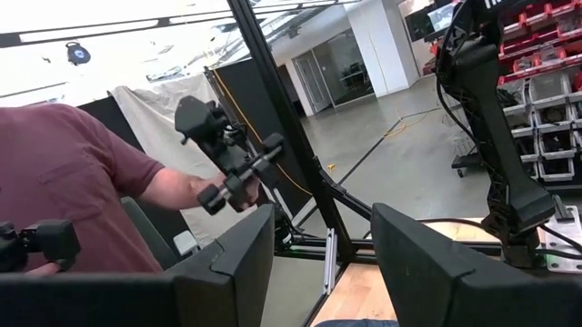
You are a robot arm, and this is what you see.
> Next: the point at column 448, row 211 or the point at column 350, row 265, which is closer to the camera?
Of the point at column 448, row 211 and the point at column 350, row 265, the shallower in depth is the point at column 350, row 265.
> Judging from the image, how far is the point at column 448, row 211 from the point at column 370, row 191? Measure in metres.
The distance of the point at column 448, row 211 from the point at column 370, row 191 is about 0.99 m.
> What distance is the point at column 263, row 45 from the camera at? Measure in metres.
Looking through the camera, the point at column 263, row 45 is about 0.63 m away.
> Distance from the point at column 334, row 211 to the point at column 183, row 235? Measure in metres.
The estimated distance from the point at column 334, row 211 to the point at column 183, row 235 is 1.28 m.
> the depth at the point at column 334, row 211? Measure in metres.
In this image, the depth of the point at column 334, row 211 is roughly 0.73 m.
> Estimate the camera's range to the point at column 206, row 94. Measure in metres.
In this image, the depth of the point at column 206, row 94 is roughly 2.73 m.
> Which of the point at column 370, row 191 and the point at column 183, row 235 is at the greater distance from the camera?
From the camera's viewpoint, the farther of the point at column 370, row 191 and the point at column 183, row 235 is the point at column 370, row 191.
